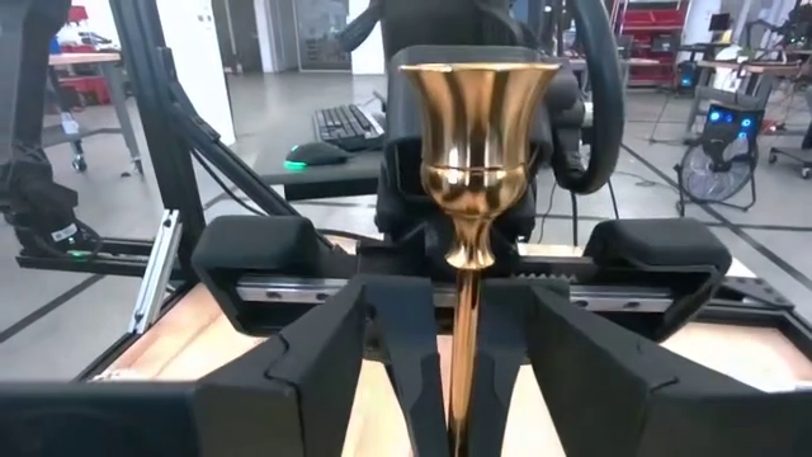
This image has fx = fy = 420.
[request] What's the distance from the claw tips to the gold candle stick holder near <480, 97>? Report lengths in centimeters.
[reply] about 5.2 centimeters
